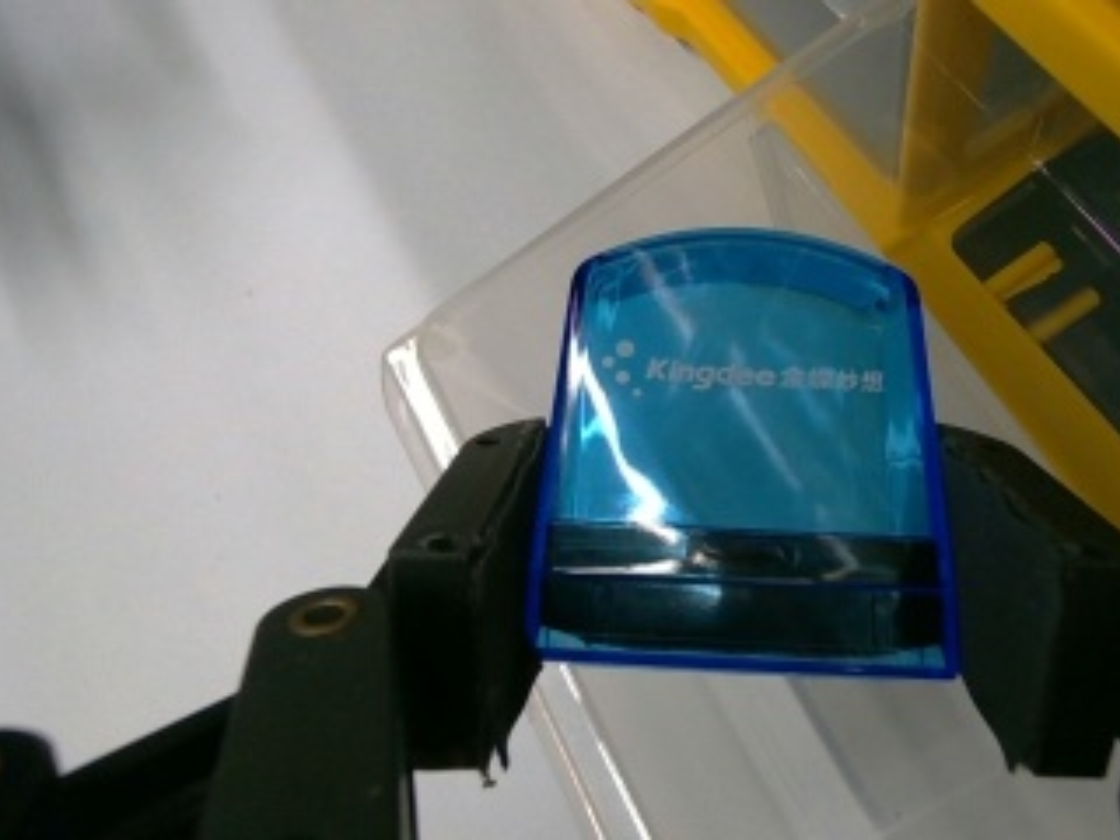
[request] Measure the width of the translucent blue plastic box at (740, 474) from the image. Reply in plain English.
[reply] About 44 mm.
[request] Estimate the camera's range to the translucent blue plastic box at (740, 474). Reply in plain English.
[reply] Somewhere near 85 mm.
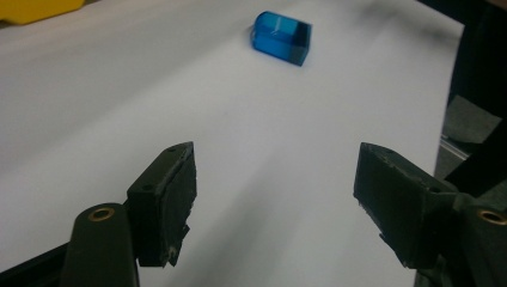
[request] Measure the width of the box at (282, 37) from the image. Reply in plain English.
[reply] About 59 mm.
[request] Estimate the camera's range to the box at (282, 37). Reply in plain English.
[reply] Somewhere near 258 mm.
